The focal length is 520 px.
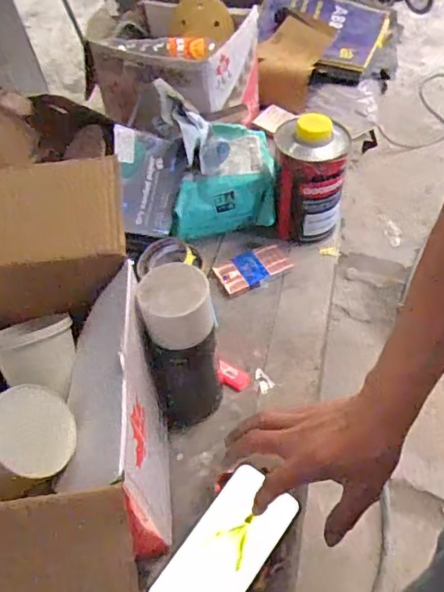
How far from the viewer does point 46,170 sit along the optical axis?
1.630 ft

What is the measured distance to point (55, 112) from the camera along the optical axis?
62.3 cm

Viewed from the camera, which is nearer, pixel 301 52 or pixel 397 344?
pixel 397 344

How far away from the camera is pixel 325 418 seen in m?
0.475

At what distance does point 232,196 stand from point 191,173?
6.2cm

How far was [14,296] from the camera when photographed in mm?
501

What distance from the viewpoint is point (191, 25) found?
86.2cm

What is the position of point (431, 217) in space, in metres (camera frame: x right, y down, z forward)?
(0.716, -0.268, 1.747)

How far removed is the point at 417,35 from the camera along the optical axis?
94.44 inches

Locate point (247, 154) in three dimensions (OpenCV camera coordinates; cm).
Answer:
(3.6, -19.8, 72.0)

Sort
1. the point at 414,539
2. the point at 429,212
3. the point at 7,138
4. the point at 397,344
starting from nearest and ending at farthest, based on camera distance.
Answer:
the point at 397,344
the point at 7,138
the point at 414,539
the point at 429,212

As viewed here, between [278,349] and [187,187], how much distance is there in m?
0.247

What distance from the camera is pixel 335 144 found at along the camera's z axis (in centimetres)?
65.6

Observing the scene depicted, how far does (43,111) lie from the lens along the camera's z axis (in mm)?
622

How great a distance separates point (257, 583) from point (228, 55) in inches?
26.58

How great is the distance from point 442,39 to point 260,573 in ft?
8.446

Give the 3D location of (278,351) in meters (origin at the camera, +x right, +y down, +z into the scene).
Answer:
(0.070, 0.068, 0.637)

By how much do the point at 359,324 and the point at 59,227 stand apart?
124.3 cm

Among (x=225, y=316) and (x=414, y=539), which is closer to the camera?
(x=225, y=316)

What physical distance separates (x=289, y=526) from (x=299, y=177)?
16.00 inches

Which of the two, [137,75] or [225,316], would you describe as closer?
[225,316]

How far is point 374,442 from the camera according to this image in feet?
1.447

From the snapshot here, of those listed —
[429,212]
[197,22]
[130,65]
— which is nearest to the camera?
[130,65]
